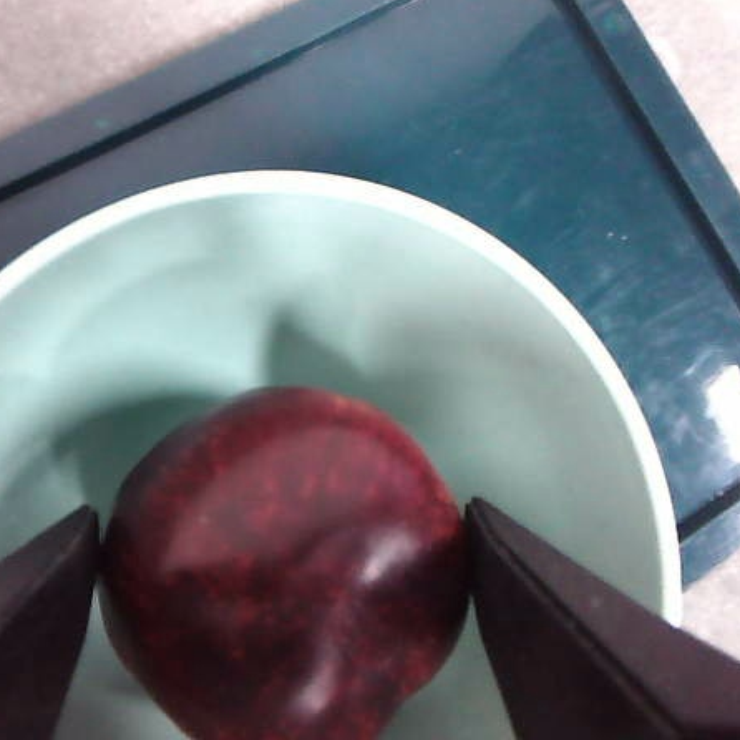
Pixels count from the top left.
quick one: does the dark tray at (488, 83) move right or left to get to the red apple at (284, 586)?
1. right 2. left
2
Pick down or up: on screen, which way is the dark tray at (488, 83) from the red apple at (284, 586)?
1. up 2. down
1
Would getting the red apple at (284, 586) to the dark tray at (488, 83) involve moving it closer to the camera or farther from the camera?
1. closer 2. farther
2
